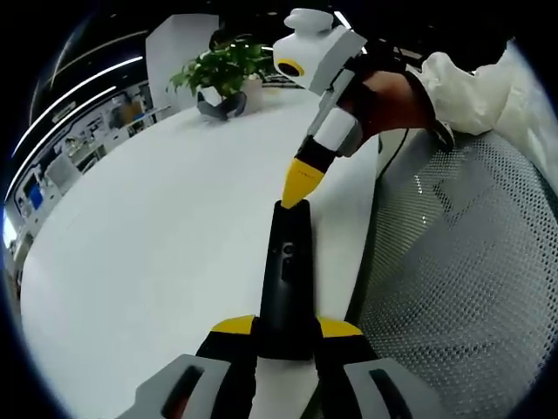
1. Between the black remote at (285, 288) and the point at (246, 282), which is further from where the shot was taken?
The point at (246, 282)
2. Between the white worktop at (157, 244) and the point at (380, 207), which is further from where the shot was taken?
The point at (380, 207)
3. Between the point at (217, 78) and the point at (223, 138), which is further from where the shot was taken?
The point at (217, 78)
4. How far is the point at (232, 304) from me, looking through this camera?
Approximately 131 mm
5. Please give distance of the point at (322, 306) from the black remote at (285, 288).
Approximately 36 mm
